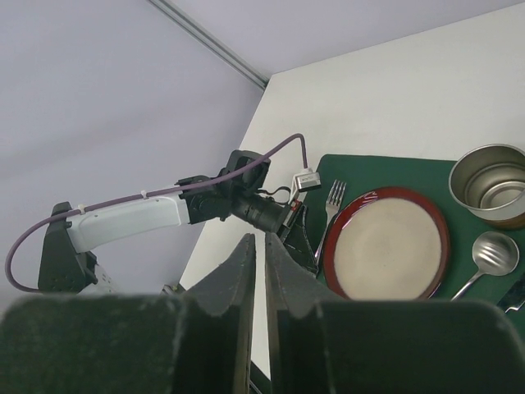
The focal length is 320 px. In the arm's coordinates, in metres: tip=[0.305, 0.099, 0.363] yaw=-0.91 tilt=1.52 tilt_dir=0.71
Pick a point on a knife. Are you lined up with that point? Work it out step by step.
Knife: pixel (513, 300)
Going straight down, the gripper lands at: (493, 343)
Gap right in the image ≈ 0.032 m
Gap up in the image ≈ 0.040 m
Image right, in the arm's axes = (cos(yaw), sin(yaw)) = (cos(-0.91), sin(-0.91)) = (0.614, -0.790)
Image up, in the arm's axes = (-sin(yaw), cos(yaw)) = (0.790, 0.614)
Move = gap right · image right + gap up · image up = 0.032 · (0.614, -0.790) + 0.040 · (0.790, 0.614) = (0.051, -0.001) m
Target = tip + move = (0.305, 0.099) + (0.051, -0.001) = (0.356, 0.098) m
Distance to move = √(0.051² + (-0.001)²) = 0.051 m
Lined up (within 0.02 m)? 0.051 ≥ 0.02, so no
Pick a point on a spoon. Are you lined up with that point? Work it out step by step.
Spoon: pixel (495, 250)
Going straight down, the gripper lands at: (493, 343)
Gap right in the image ≈ 0.040 m
Gap up in the image ≈ 0.088 m
Image right, in the arm's axes = (cos(yaw), sin(yaw)) = (cos(-0.91), sin(-0.91)) = (0.614, -0.790)
Image up, in the arm's axes = (-sin(yaw), cos(yaw)) = (0.790, 0.614)
Move = gap right · image right + gap up · image up = 0.040 · (0.614, -0.790) + 0.088 · (0.790, 0.614) = (0.094, 0.022) m
Target = tip + move = (0.305, 0.099) + (0.094, 0.022) = (0.399, 0.121) m
Distance to move = √(0.094² + 0.022²) = 0.097 m
Lined up (within 0.02 m)? 0.097 ≥ 0.02, so no
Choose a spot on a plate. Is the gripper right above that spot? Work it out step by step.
Plate: pixel (387, 252)
Going straight down, the gripper lands at: (493, 343)
Gap right in the image ≈ -0.088 m
Gap up in the image ≈ 0.137 m
Image right, in the arm's axes = (cos(yaw), sin(yaw)) = (cos(-0.91), sin(-0.91)) = (0.614, -0.790)
Image up, in the arm's axes = (-sin(yaw), cos(yaw)) = (0.790, 0.614)
Move = gap right · image right + gap up · image up = -0.088 · (0.614, -0.790) + 0.137 · (0.790, 0.614) = (0.054, 0.154) m
Target = tip + move = (0.305, 0.099) + (0.054, 0.154) = (0.359, 0.253) m
Distance to move = √(0.054² + 0.154²) = 0.163 m
Lined up (within 0.02 m)? 0.163 ≥ 0.02, so no
